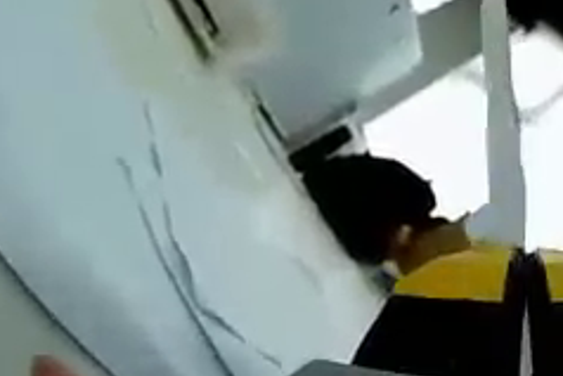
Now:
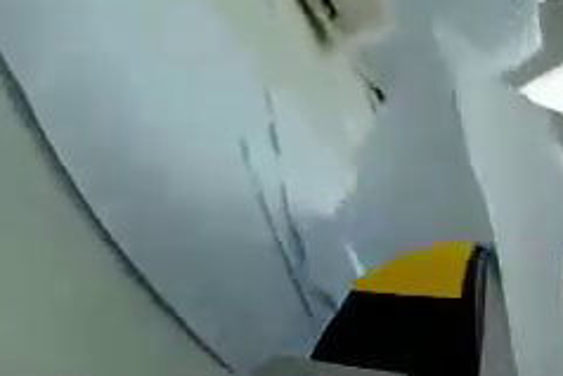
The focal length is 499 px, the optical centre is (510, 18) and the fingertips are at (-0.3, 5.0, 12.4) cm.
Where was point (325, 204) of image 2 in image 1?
[209, 224]
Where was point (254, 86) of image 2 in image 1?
[135, 107]
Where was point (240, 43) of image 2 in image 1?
[121, 62]
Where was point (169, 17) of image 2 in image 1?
[52, 35]
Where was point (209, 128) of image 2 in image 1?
[94, 151]
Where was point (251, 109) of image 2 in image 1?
[133, 130]
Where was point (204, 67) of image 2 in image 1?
[86, 86]
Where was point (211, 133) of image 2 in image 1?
[96, 155]
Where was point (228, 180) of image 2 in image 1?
[112, 199]
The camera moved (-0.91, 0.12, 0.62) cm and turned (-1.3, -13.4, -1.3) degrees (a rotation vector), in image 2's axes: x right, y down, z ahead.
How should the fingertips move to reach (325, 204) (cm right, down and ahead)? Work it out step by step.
Same point in image 1: (209, 224)
Lens distortion: too large to triangulate
Depth by eye ≈ 29.8 cm
Right of the camera ≈ -12.3 cm
Down from the camera ≈ 12.4 cm
Offset = (right, down, depth) - fingertips = (-12.3, 12.4, 29.8) - (-0.3, 5.0, 12.4) = (-12.0, 7.4, 17.4) cm
If I closed now, would that point be between the fingertips? no
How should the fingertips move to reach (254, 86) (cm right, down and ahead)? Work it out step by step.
Same point in image 1: (135, 107)
Lens distortion: too large to triangulate
Depth by eye ≈ 28.0 cm
Right of the camera ≈ -16.0 cm
Down from the camera ≈ 4.2 cm
Offset = (right, down, depth) - fingertips = (-16.0, 4.2, 28.0) - (-0.3, 5.0, 12.4) = (-15.7, -0.8, 15.6) cm
If I closed now, would that point be between the fingertips? no
